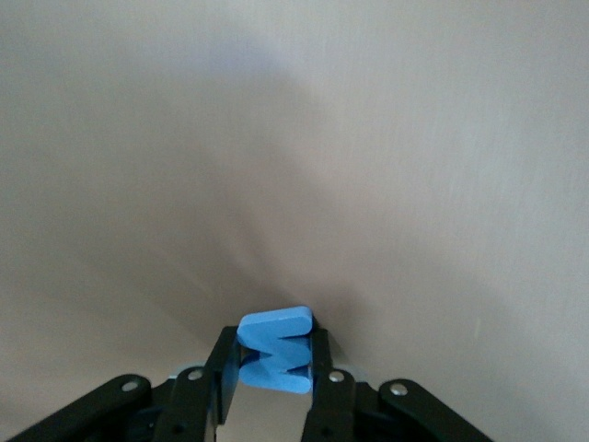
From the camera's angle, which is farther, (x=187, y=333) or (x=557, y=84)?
(x=187, y=333)

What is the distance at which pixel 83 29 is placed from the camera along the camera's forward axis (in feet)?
0.439

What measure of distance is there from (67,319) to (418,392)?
0.153m

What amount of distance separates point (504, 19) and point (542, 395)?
149mm

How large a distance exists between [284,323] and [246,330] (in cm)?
1.6

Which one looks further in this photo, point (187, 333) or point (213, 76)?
point (187, 333)

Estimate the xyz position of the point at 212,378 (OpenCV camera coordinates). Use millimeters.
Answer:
(-28, 51, 118)

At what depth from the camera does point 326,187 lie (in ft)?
0.455

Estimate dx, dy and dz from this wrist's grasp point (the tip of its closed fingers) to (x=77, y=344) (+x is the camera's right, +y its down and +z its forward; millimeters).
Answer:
(-92, -6, 1)

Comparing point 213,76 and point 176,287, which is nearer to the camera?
point 213,76

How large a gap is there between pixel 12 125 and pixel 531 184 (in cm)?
20.6

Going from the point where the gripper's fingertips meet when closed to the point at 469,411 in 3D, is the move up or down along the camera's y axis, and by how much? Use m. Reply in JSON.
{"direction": "down", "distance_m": 0.019}

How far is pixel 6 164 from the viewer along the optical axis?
0.148m

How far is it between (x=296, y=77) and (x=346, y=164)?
0.037 meters

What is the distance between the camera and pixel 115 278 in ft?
0.511

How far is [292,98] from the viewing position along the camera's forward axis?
132 millimetres

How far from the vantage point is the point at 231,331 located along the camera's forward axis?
6.13 inches

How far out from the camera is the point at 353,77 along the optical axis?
0.129 meters

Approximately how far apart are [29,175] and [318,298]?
0.132m

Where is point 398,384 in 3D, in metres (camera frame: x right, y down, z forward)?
(0.032, 0.050, 0.111)

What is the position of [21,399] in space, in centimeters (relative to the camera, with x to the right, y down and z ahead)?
(-13.6, 8.6, 17.4)

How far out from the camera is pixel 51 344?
6.55 inches

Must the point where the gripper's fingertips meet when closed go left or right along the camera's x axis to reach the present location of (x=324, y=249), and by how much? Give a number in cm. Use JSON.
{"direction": "right", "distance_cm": 2.1}

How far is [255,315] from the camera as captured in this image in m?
0.150

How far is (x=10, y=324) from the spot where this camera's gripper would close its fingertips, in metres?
0.125
